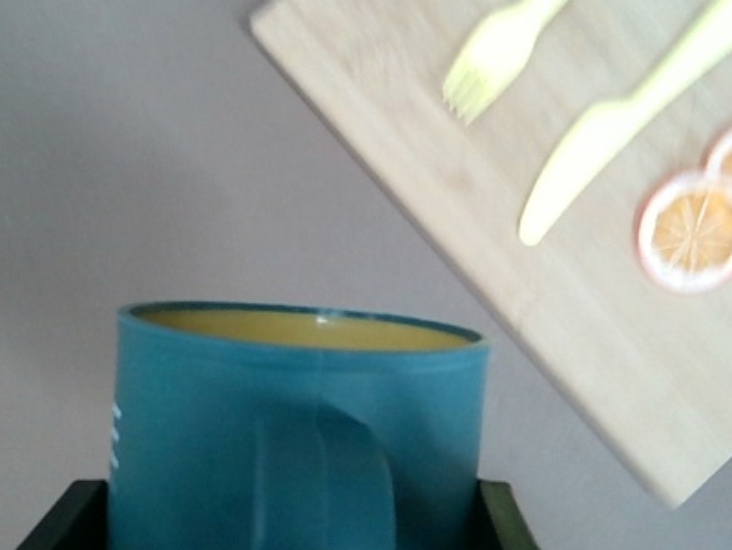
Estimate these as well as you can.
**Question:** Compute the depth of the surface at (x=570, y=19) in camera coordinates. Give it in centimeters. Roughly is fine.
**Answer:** 34 centimetres

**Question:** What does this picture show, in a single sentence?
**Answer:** It shows a teal mug between dark gripper fingers, near a wooden board holding pale yellow cutlery and citrus slices on a grey surface.

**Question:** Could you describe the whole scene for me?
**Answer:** A teal mug with a yellow interior is in the foreground, with dark gripper fingers on either side of it. Behind it, a light wooden board lies on a plain grey surface. On the board are a pale yellow fork and knife, along with orange citrus slices at the right edge.

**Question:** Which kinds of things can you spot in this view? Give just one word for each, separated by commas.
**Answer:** mug, board, fork, knife, citrus

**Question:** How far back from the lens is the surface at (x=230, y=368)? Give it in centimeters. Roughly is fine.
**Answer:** 11 centimetres

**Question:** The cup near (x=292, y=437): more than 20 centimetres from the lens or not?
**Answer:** no

